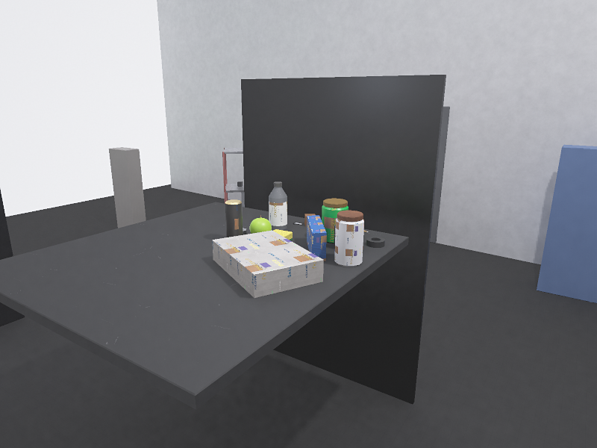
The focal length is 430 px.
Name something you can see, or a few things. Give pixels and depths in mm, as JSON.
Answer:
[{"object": "bottle", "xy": [277, 207], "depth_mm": 1506}, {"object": "box", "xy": [267, 263], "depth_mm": 1054}]

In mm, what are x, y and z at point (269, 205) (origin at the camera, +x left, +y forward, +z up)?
(102, 1520, 65)

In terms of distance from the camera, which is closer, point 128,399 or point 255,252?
point 255,252

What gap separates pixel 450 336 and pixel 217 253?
169.5 centimetres

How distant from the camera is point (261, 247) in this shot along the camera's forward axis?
1.165 metres

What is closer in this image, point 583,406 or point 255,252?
point 255,252

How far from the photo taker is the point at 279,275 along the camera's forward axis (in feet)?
3.363

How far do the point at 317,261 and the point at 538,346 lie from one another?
183.0 cm

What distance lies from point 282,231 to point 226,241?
0.255 metres

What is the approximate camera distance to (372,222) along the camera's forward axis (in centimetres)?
176.1

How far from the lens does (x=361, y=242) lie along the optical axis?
46.73 inches

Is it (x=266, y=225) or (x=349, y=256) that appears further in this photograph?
(x=266, y=225)

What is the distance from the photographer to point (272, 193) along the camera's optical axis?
4.960ft

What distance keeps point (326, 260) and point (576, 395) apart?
1.499 meters

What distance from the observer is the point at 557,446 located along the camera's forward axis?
5.373 ft

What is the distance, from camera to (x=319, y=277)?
3.567 feet

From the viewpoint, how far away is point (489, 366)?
6.976 feet

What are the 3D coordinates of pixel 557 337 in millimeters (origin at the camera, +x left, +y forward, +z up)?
(-1443, 2392, -631)
